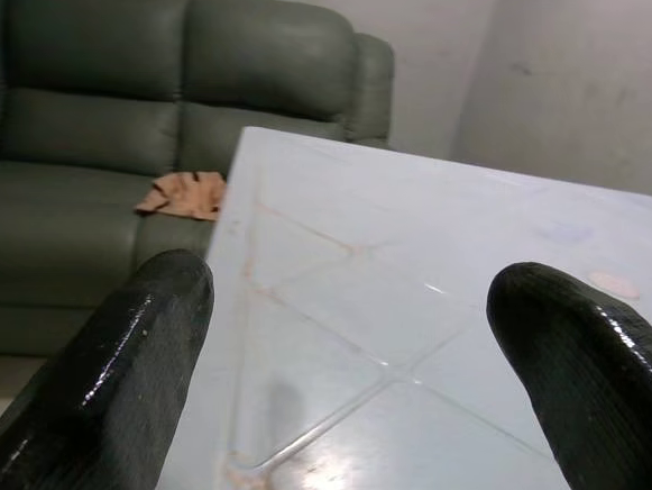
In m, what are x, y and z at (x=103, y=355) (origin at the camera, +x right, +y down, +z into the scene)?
(-0.030, 0.015, 0.061)

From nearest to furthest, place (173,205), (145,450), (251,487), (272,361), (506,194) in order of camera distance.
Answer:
(145,450), (251,487), (272,361), (506,194), (173,205)

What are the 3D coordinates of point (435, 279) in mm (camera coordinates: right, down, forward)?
(96, 30, 401)

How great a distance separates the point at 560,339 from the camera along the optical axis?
78 millimetres

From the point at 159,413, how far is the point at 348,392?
7.91 inches

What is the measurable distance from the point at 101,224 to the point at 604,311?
39.65 inches

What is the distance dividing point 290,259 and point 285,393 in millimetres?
150

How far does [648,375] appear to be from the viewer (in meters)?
0.061

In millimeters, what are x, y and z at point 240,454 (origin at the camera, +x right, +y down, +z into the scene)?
(-40, 97, 212)

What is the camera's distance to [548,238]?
21.68 inches

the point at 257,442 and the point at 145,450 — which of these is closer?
the point at 145,450

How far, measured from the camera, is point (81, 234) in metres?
0.911

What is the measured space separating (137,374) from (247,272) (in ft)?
0.954

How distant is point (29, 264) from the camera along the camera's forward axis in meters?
0.889

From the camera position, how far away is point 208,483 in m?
0.196

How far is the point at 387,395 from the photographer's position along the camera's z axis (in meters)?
0.265

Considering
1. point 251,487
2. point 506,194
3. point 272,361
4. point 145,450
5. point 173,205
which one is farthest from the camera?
point 173,205

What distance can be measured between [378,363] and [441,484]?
8.3cm

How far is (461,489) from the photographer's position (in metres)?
0.218

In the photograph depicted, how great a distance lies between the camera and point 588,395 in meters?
0.071

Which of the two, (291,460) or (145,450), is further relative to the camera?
(291,460)

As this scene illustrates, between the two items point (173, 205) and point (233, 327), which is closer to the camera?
point (233, 327)
